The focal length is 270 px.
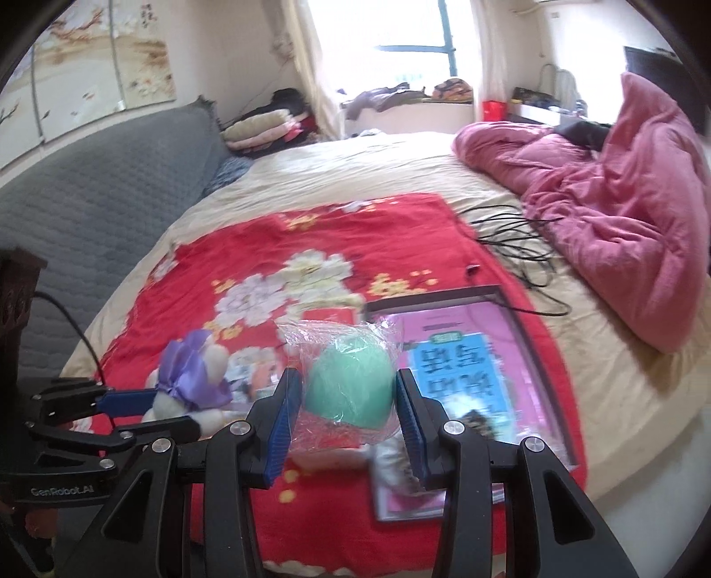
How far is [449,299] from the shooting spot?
41.4 cm

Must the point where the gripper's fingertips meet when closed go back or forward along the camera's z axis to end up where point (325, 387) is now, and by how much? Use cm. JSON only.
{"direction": "back", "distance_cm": 2.2}

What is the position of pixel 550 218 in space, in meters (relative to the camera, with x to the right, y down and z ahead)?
(0.472, -0.201, 0.494)

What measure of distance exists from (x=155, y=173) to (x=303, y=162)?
77.0cm

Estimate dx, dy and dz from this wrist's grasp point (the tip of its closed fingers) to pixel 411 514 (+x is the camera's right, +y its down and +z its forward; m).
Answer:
(0.060, 0.170, 0.078)

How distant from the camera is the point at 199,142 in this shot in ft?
4.180

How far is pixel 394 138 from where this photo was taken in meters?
1.452

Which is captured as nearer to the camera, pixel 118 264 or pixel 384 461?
pixel 384 461

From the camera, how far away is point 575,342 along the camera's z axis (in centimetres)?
32.2

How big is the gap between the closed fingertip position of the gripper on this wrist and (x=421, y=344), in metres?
0.269

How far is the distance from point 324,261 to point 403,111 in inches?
104.94

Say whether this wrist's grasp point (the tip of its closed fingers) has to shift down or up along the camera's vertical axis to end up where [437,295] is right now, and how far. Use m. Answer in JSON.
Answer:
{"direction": "up", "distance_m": 0.050}

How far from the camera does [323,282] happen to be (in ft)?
1.716

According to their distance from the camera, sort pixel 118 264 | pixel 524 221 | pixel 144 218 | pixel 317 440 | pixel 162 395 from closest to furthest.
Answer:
pixel 317 440
pixel 162 395
pixel 524 221
pixel 118 264
pixel 144 218

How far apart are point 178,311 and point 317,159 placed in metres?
1.108

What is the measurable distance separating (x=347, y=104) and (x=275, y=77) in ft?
2.641

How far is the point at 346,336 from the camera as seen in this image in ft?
0.391

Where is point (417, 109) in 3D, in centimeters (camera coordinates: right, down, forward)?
(71.8, -205.4, 229.4)

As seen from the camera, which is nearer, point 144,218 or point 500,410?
point 500,410

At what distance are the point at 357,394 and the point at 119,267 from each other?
104.6cm

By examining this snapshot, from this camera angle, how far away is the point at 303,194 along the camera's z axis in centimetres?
91.4

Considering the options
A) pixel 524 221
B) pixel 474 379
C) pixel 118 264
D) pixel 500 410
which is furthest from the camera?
pixel 118 264

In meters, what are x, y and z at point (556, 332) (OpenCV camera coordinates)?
(0.329, 0.044, 0.345)

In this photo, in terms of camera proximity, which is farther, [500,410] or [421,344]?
[421,344]

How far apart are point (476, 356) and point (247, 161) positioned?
5.704ft

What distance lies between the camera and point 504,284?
0.426m

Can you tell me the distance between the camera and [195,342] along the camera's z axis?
0.496 feet
